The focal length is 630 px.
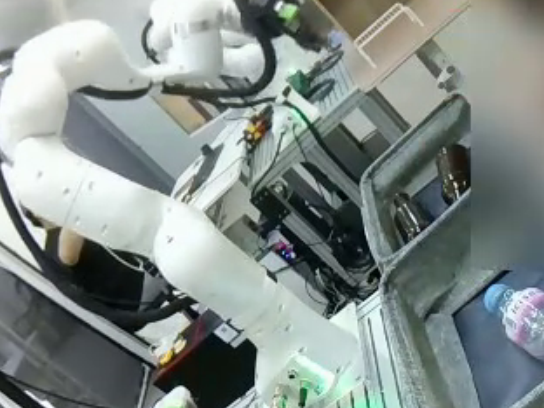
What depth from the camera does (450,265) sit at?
714 millimetres

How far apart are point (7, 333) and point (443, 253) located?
379.1 centimetres

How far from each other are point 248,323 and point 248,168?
1534mm

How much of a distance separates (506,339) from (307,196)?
6.993 feet

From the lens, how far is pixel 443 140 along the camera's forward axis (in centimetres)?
97.9

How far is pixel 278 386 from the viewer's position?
1.076 meters

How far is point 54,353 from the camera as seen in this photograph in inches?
160.14

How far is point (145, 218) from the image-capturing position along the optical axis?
38.68 inches

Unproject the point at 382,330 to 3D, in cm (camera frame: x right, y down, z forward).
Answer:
(19.1, 22.0, 107.7)

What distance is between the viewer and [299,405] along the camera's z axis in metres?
1.070

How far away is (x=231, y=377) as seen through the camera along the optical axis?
239.3cm

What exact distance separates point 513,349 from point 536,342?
0.028 metres

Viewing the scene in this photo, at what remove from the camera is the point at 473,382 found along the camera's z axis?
590 mm

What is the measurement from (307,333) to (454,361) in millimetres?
455

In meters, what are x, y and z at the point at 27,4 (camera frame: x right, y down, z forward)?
(-1.892, -1.524, 4.462)

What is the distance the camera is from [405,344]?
2.028ft

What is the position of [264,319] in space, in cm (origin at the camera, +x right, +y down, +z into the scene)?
(-1.5, 19.2, 104.7)
